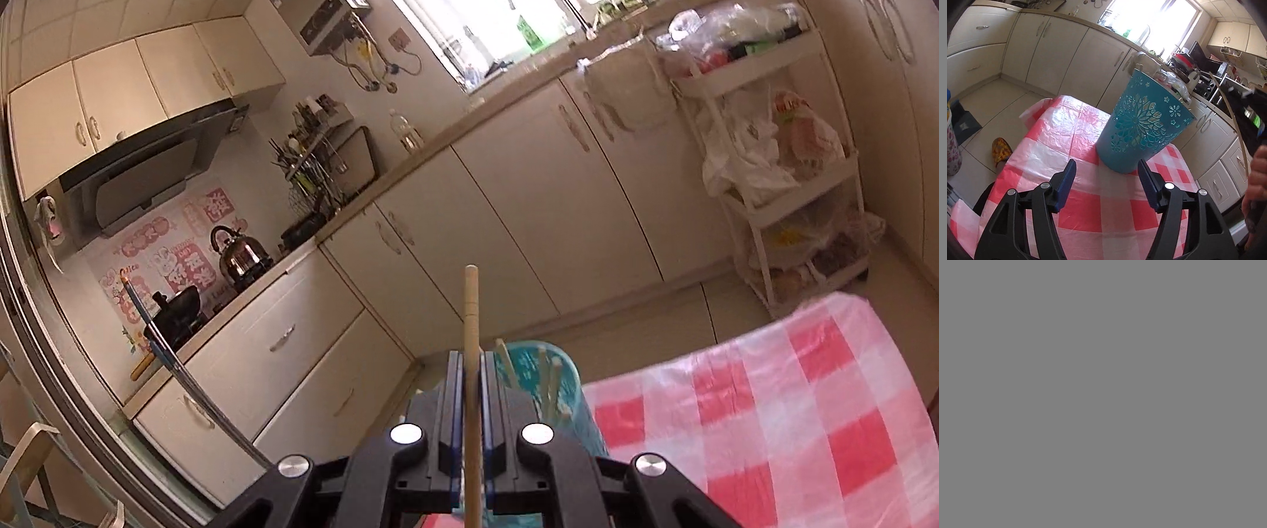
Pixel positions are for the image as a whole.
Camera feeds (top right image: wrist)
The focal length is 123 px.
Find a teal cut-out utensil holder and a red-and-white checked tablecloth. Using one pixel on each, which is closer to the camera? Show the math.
Teal cut-out utensil holder: pixel (1143, 124), depth ≈ 15.8 cm
Red-and-white checked tablecloth: pixel (1071, 128), depth ≈ 24.0 cm
Depths: 15.8 < 24.0
Closer to the camera: teal cut-out utensil holder
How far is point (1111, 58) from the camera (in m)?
0.855
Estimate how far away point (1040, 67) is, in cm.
86.2
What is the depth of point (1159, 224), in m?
0.155
